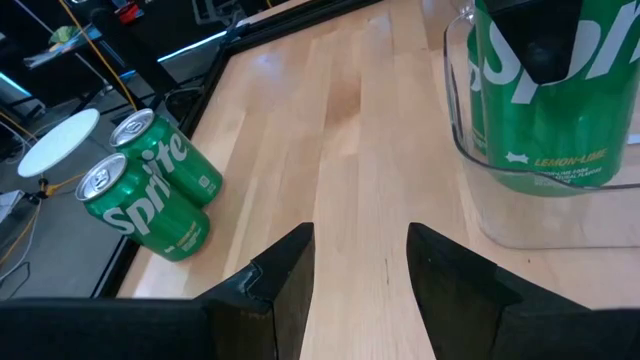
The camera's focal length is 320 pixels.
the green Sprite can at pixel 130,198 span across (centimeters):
6.3
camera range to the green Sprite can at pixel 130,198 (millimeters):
286
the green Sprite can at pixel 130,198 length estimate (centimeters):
12.9
